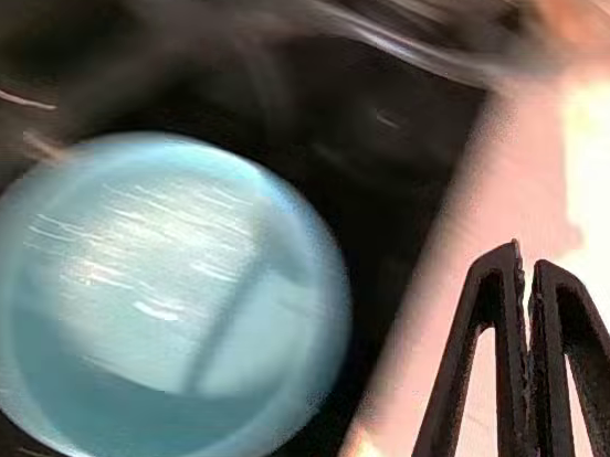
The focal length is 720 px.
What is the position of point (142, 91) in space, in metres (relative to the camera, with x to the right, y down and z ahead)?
(-0.068, -0.058, 0.338)

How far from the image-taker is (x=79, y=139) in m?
0.33

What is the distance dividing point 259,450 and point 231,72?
0.17m

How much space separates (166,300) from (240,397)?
0.161 ft

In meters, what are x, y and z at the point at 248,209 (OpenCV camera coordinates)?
(-0.022, -0.007, 0.308)

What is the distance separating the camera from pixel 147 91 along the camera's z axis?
0.34 metres

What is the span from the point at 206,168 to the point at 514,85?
0.14 meters

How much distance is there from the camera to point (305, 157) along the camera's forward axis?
333mm

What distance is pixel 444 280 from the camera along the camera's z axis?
319mm

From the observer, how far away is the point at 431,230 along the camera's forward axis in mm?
324

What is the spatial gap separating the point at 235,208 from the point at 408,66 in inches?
4.15

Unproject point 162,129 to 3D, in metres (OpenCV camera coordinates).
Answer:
(-0.059, -0.041, 0.336)

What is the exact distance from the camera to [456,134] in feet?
1.09

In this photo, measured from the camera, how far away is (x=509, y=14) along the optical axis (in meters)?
0.34

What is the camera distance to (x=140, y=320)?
0.995ft

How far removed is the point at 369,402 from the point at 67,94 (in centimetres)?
18.2

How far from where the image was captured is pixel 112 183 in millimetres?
311

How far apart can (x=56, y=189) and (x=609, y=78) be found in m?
0.25
